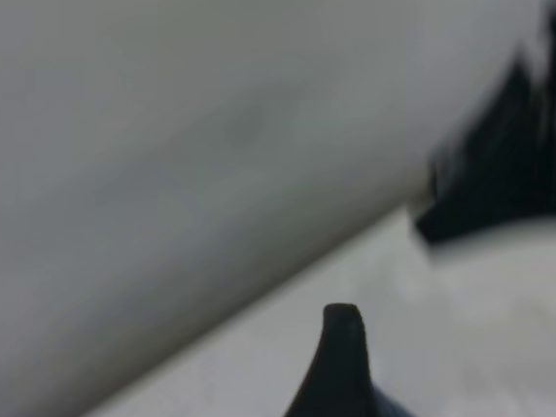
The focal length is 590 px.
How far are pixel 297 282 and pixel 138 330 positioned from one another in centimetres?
15.4

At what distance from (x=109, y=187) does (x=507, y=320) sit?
1.080 ft

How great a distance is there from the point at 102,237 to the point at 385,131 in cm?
26.0

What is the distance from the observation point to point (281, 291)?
22.66 inches

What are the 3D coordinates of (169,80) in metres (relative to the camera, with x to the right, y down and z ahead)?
(-0.067, -0.079, 0.371)

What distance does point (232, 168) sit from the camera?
46.1cm

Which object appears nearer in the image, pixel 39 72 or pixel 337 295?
pixel 39 72

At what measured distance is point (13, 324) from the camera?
1.455 ft

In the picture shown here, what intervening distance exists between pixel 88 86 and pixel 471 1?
30.9 centimetres

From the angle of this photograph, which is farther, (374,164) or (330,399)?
(374,164)

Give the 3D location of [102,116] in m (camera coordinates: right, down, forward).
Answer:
(-0.105, -0.056, 0.363)

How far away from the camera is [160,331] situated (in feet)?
1.81

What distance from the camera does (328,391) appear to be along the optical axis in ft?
0.30

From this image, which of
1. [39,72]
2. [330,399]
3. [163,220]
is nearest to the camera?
[330,399]

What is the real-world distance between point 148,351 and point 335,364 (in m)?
0.48

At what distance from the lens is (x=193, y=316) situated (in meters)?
0.57

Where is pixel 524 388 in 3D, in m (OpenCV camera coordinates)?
(0.184, 0.135, 0.444)

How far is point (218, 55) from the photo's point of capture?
0.38 meters

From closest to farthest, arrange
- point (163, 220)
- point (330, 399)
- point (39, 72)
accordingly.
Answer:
1. point (330, 399)
2. point (39, 72)
3. point (163, 220)

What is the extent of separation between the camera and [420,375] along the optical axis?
1.556ft

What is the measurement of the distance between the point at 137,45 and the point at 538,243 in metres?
0.38

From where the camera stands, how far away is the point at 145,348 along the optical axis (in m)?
0.55

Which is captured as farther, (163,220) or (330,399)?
(163,220)
